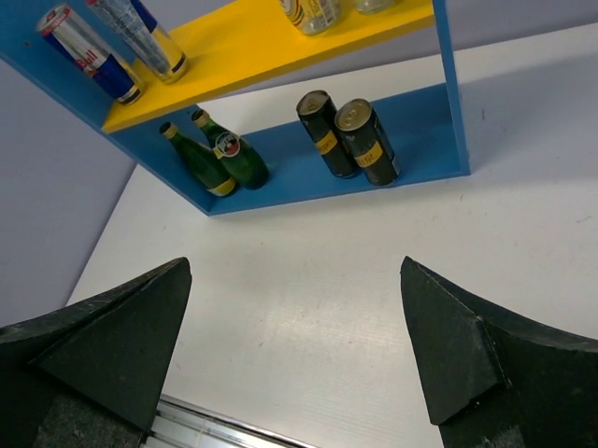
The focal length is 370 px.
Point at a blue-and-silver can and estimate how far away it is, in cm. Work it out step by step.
Location: (127, 18)
Endpoints: (127, 44), (154, 18)
Span in pixels = √((154 - 127)² + (44 - 18)²) = 37 px
Real span ≈ 4.8 cm
Distance from the camera = focal length · real span / span in pixels = 370 · 4.8 / 37 = 48.0 cm
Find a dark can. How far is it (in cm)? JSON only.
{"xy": [316, 111], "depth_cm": 53.1}
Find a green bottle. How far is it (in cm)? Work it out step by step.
Location: (239, 158)
Endpoints: (194, 112), (265, 183)
Span in pixels = √((265 - 194)² + (183 - 112)²) = 100 px
Real span ≈ 18.7 cm
Distance from the camera = focal length · real span / span in pixels = 370 · 18.7 / 100 = 69.2 cm
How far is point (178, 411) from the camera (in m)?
0.578
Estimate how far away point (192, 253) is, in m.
0.737
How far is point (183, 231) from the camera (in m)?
0.781
